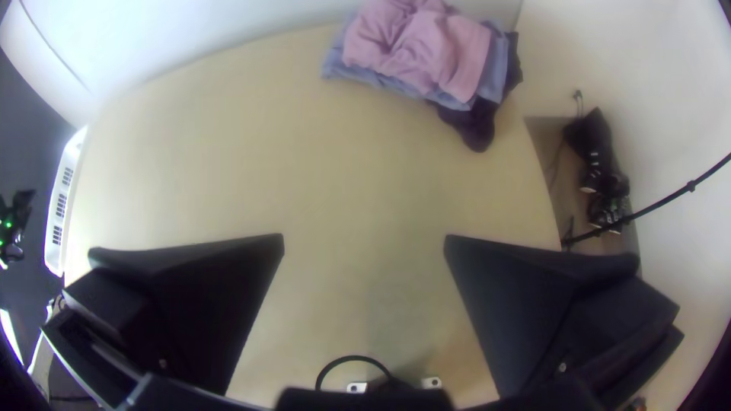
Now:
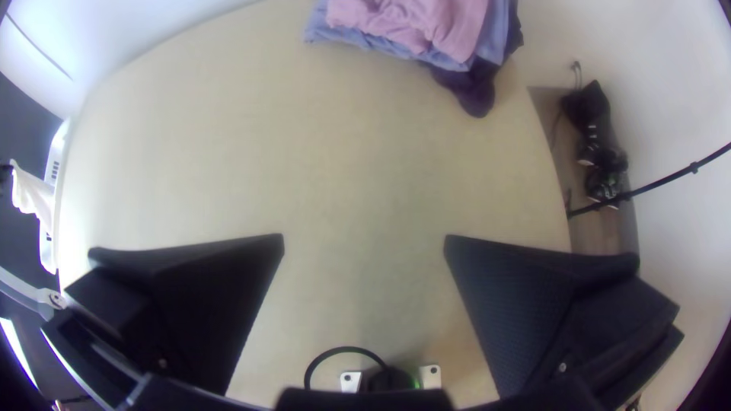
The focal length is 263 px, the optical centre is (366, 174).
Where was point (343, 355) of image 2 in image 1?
[350, 363]
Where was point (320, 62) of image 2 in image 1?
[336, 97]
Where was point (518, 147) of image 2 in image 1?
[514, 178]
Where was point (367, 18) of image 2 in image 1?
[380, 60]
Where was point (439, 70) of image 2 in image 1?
[444, 109]
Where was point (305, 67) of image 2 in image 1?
[322, 102]
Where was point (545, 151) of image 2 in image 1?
[540, 181]
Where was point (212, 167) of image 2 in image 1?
[233, 189]
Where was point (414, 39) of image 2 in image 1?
[422, 81]
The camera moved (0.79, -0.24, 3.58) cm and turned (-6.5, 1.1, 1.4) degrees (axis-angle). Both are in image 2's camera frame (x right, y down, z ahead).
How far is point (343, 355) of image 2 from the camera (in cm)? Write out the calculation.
Same point in image 1: (350, 363)
Lens distortion: too large to triangulate
Depth ≈ 24.9 cm
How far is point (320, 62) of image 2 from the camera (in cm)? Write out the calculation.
Same point in image 1: (336, 97)
Lens distortion: too large to triangulate
Depth ≈ 36.6 cm
